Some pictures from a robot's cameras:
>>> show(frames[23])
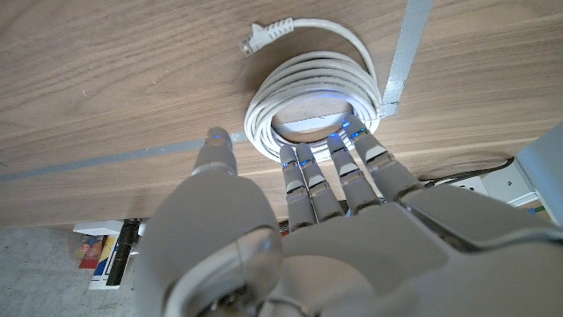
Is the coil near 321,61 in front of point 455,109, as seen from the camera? Yes
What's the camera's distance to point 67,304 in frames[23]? Point 67,304 in frames[23] sits about 0.868 metres away.
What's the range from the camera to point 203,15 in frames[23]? Somewhere near 0.148 metres.
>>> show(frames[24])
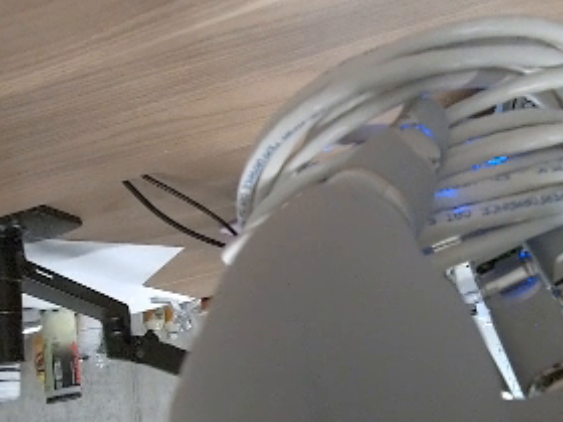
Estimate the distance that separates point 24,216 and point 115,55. Approximately 0.380 metres.
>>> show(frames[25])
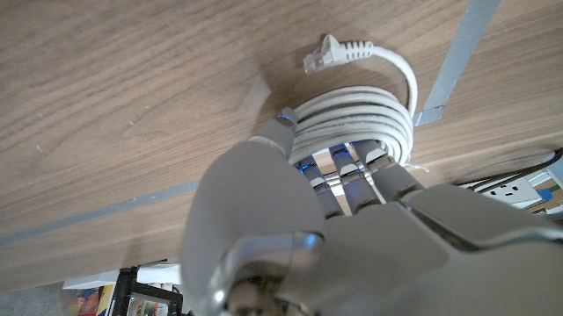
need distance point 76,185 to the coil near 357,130 That's roughly 0.274 metres.
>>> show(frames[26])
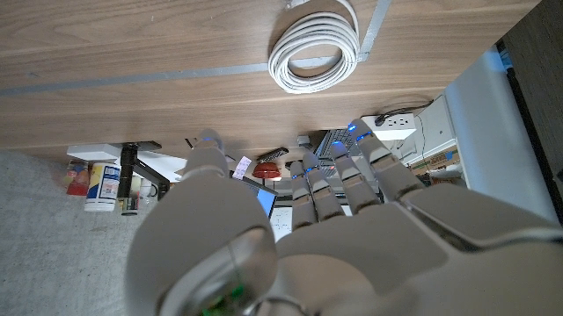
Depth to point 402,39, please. That's 0.318 metres.
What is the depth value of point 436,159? That's 1.498 metres.
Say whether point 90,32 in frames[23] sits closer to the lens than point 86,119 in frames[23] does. Yes
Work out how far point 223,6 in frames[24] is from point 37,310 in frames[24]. That's roughly 1.050 metres.
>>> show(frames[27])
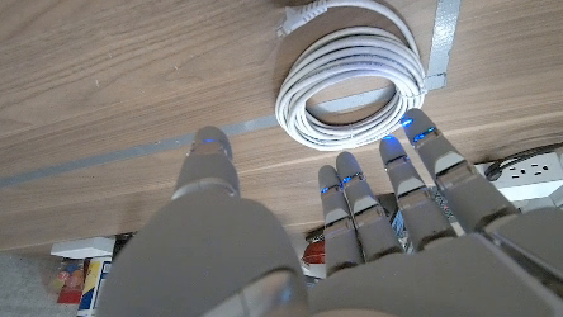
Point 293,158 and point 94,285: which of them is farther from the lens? That would be point 94,285.
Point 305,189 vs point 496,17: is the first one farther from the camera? Yes
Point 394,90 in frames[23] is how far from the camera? 0.204 metres.
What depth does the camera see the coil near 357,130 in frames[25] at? Somewhere near 0.129 metres.
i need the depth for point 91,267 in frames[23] That's 0.902 metres.
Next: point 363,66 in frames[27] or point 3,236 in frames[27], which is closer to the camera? That's point 363,66 in frames[27].
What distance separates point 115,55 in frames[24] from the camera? The camera is 0.411 metres from point 115,55 in frames[24].
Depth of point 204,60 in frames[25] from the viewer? Approximately 0.117 metres.
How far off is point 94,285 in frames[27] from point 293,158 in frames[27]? Close to 0.970 metres.
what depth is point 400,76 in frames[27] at About 0.237 metres.
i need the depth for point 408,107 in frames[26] Estimated at 0.507 metres.
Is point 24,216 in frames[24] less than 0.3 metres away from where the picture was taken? No
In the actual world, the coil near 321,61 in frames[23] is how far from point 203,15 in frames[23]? Roughly 0.097 metres.
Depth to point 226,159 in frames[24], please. About 0.578 metres from the camera.
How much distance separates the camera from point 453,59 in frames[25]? Close to 0.137 metres.
